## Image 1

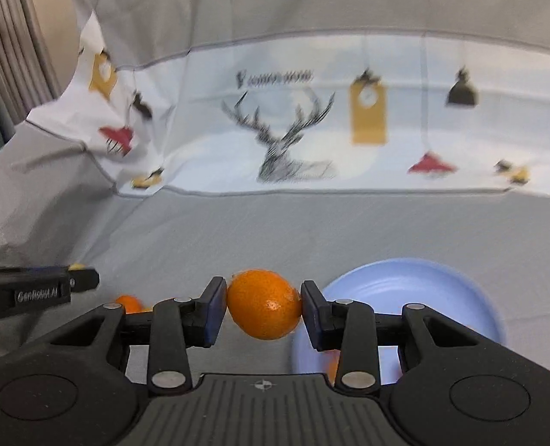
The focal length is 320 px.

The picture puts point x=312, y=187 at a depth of 46.5 centimeters.
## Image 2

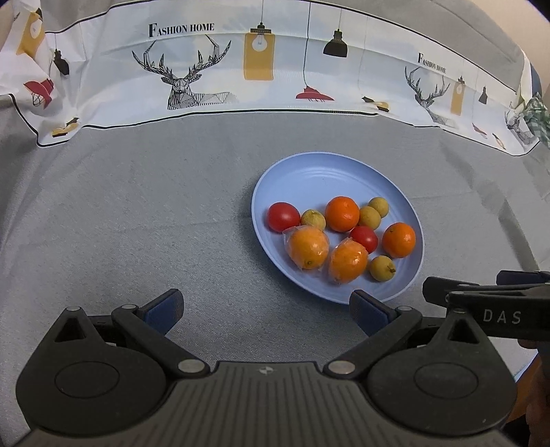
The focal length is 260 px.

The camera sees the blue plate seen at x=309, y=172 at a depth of 31.3 centimeters.
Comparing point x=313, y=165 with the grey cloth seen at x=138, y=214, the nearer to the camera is the grey cloth seen at x=138, y=214.
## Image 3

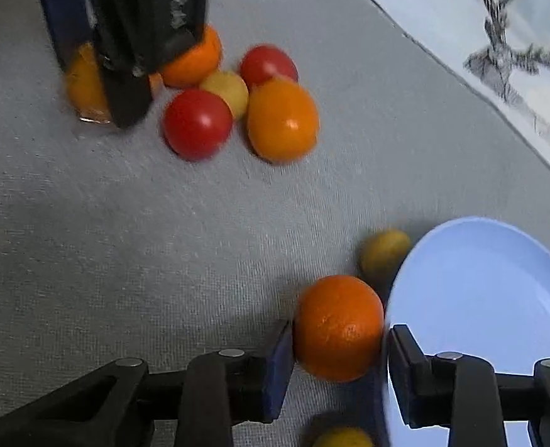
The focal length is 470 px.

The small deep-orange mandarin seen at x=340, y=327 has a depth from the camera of 13.0 centimeters.
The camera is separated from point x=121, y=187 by 18.7 centimeters.
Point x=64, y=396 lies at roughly 8.0 centimeters from the camera.
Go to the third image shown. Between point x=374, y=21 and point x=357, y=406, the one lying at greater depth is point x=374, y=21.
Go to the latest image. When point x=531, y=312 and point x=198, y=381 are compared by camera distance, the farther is point x=531, y=312.
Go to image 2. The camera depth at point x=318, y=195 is 29.7 centimeters.
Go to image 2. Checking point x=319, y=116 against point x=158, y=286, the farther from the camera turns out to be point x=319, y=116.
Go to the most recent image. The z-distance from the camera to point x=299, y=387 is 17.2 centimeters.
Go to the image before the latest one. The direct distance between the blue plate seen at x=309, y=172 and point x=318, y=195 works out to 3.6 centimeters.
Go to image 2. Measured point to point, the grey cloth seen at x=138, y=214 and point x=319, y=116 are 33.2 centimeters apart.
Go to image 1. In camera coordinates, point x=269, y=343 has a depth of 30.4 centimeters.
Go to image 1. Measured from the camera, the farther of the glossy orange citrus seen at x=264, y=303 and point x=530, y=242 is point x=530, y=242.
